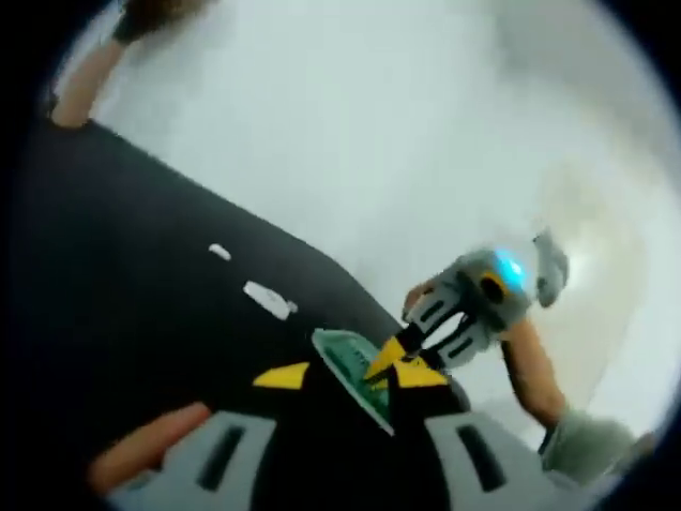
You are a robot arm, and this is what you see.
[INFO] the point at (384, 375) camera depth (millimetres): 178
[INFO] the point at (499, 168) distance to camera (millimetres): 658
[INFO] camera-nearest of the point at (361, 313) and the point at (245, 274): point at (245, 274)
[INFO] the point at (280, 343) depth from viewpoint (millimetres): 202
[INFO] farther item, the point at (410, 343) vs the point at (531, 190): point at (531, 190)
